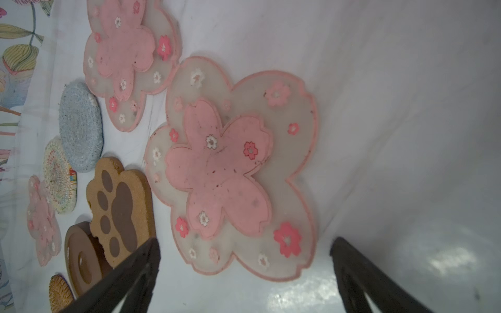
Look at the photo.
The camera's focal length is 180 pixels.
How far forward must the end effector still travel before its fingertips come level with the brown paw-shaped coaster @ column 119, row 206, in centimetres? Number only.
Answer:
7.9
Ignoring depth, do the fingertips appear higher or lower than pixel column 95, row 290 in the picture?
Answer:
higher
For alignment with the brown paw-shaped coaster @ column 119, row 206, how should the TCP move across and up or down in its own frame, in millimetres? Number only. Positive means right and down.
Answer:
-128, 46
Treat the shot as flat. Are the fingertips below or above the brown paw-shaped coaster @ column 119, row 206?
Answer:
below
